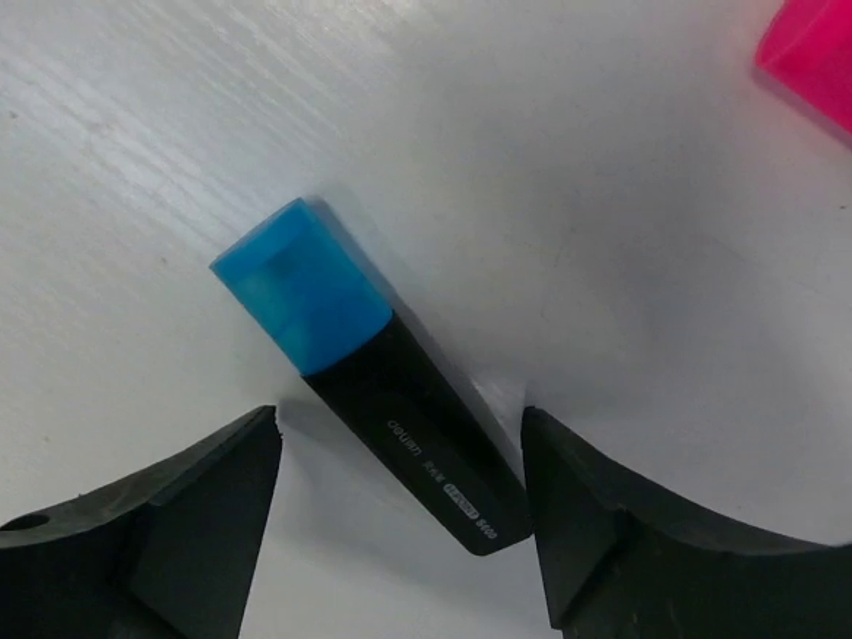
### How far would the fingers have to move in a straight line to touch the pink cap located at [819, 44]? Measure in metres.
0.114 m away.

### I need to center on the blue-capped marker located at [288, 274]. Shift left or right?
Going by the photo, left.

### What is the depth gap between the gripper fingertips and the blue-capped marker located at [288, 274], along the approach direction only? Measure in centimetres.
Still 0.6 cm.

